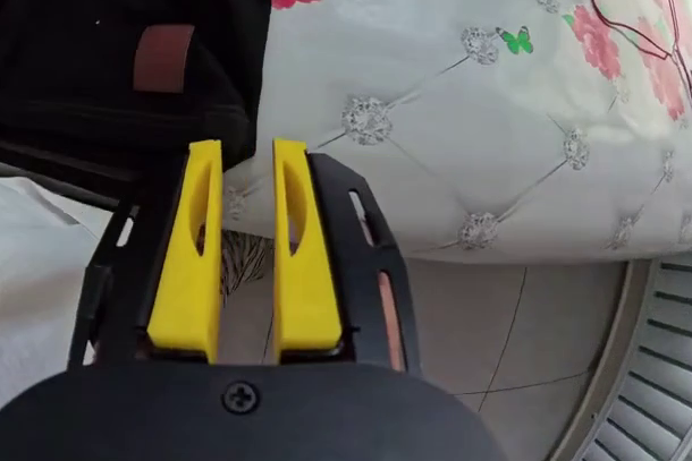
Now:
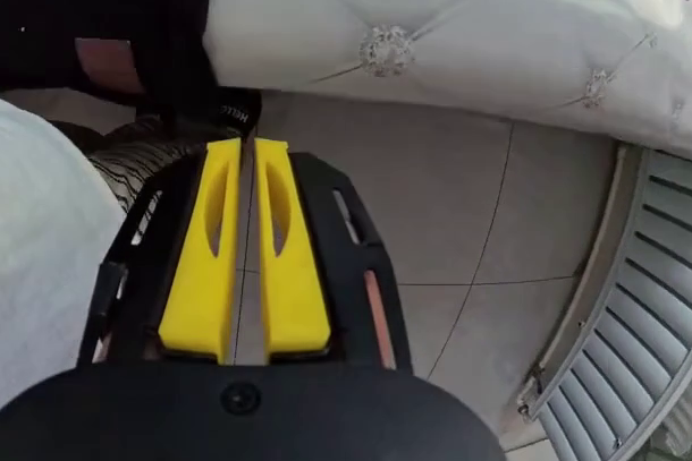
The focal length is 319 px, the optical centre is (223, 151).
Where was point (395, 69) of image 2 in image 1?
[478, 246]
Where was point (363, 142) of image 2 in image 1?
hidden
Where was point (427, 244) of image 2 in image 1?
[445, 357]
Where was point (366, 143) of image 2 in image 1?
hidden
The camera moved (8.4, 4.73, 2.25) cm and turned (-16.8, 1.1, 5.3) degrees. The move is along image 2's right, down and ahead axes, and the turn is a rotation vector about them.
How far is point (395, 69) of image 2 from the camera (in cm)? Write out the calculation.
Same point in image 1: (478, 246)
Lens distortion: too large to triangulate
Estimated depth ≈ 18.2 cm
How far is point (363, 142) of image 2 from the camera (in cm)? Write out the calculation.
Same point in image 1: hidden, so can't triangulate
Estimated depth ≈ 86.8 cm
